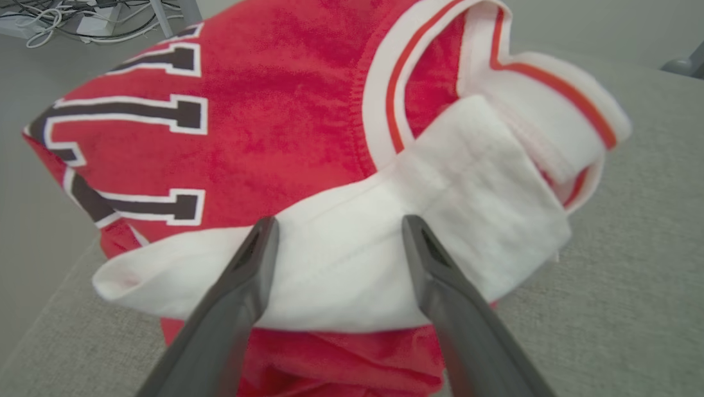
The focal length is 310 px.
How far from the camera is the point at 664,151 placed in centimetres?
19.9

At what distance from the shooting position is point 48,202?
62.2 cm

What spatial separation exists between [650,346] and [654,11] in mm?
568

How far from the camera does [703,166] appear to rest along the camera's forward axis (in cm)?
19.1

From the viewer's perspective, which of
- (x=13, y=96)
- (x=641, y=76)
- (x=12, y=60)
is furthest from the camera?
(x=12, y=60)

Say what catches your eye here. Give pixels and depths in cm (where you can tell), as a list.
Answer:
- power strip (22, 25): 97.4 cm
- garment (336, 258)

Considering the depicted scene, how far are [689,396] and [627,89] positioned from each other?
224 mm

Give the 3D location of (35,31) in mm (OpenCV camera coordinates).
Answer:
(-1054, -555, 979)

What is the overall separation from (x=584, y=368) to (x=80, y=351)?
0.220 m

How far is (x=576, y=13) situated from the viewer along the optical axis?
0.491 meters

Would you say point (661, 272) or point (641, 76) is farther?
point (641, 76)

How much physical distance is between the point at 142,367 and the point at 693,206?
0.298 m

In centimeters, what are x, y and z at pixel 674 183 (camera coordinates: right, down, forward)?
(19.5, -0.9, 18.2)

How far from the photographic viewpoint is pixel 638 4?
1.464 feet

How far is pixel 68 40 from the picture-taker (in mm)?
963

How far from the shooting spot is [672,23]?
45.4 cm

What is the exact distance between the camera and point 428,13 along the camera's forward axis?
0.135 m

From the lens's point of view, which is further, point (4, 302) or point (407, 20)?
point (4, 302)
